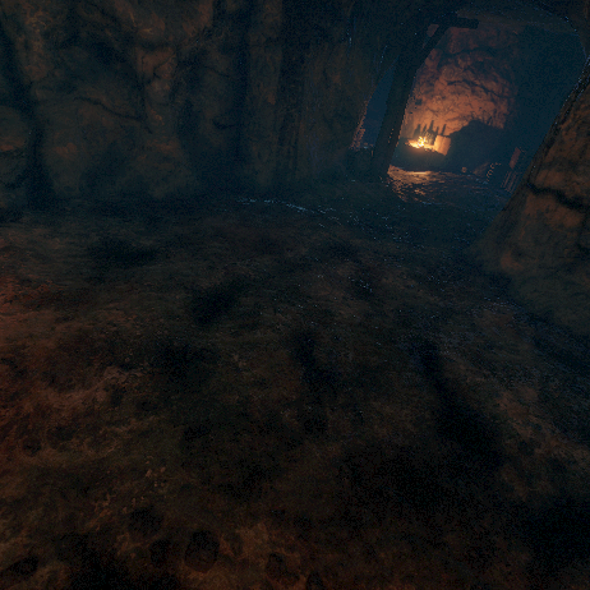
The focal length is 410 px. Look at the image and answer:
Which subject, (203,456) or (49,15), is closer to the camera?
(203,456)

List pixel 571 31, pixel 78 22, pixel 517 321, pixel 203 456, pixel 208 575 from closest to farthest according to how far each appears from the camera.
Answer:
1. pixel 208 575
2. pixel 203 456
3. pixel 517 321
4. pixel 78 22
5. pixel 571 31

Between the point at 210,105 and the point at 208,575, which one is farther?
the point at 210,105

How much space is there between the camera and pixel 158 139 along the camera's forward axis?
7.97 meters

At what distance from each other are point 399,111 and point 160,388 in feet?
36.1

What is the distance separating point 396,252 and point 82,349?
5.62 metres

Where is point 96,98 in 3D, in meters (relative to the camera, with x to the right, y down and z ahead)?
(-3.81, -3.74, 7.68)

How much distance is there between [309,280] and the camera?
617 cm

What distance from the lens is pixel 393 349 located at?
5.02 metres

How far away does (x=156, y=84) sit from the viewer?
758 centimetres

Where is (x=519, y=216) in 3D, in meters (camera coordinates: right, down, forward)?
(3.60, -1.26, 6.81)

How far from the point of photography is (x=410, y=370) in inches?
185

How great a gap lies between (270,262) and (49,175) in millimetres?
4361

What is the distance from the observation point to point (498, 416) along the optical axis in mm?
4202

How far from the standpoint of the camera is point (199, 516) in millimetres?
2713

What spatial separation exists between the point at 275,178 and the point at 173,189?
2.60m

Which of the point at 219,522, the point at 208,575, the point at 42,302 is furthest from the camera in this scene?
the point at 42,302

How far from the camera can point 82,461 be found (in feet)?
9.71

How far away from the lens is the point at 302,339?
4.74 metres

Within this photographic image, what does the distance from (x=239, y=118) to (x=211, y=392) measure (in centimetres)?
788

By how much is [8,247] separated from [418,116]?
15382 millimetres

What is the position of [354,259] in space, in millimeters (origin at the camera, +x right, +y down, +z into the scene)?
(1008, -599, 7121)

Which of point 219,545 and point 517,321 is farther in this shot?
point 517,321
